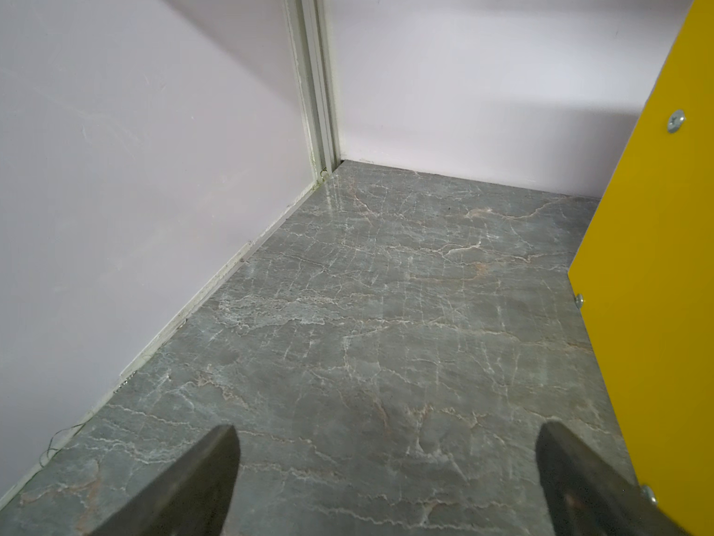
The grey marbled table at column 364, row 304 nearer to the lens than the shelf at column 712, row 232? no
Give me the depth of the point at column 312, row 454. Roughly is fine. 0.19 m
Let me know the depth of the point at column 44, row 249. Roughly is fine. 0.22 m
